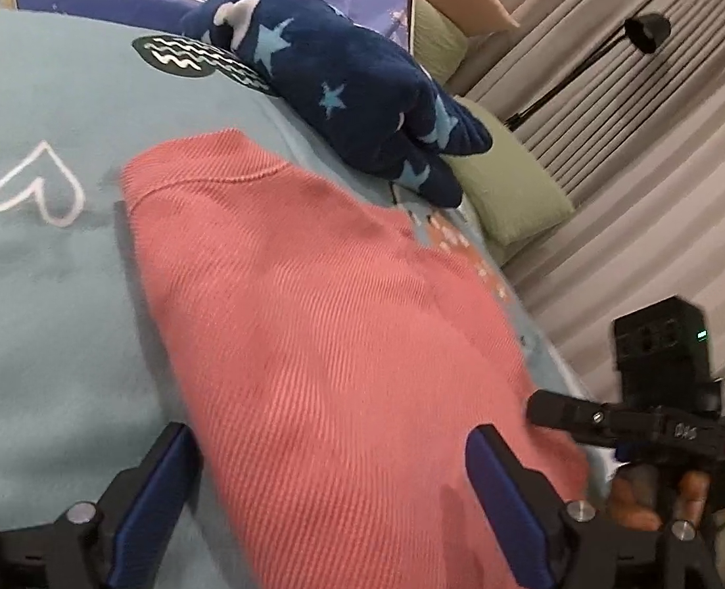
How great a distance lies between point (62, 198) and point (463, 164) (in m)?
1.09

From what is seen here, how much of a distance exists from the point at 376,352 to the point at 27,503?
0.404 ft

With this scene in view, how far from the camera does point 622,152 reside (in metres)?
1.03

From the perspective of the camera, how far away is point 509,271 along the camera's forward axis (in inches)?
50.89

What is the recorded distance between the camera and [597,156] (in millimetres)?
1081

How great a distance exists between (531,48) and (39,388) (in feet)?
5.30

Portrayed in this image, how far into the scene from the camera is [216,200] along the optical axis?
0.13 meters

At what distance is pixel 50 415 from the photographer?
0.07 m

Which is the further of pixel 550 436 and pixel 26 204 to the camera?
pixel 550 436

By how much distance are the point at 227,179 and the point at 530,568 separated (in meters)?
0.15

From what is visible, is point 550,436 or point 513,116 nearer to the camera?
point 550,436

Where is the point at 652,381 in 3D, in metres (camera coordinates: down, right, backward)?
(0.052, 0.192, -0.210)

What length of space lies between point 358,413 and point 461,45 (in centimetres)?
145.5

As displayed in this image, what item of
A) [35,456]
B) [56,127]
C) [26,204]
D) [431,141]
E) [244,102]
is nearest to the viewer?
[35,456]

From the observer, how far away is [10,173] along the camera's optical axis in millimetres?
101

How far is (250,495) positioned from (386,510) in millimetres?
36

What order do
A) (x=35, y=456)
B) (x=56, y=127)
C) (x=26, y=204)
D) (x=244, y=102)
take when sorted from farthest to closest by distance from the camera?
(x=244, y=102), (x=56, y=127), (x=26, y=204), (x=35, y=456)

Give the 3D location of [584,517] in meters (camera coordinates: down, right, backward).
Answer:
(0.047, 0.049, -0.068)

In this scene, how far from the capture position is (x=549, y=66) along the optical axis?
1169 millimetres

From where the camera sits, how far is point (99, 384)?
0.09 m

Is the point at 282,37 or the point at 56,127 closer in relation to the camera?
the point at 56,127

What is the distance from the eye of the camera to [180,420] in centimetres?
9.9

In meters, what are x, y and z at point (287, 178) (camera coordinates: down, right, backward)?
(-0.051, -0.032, -0.168)
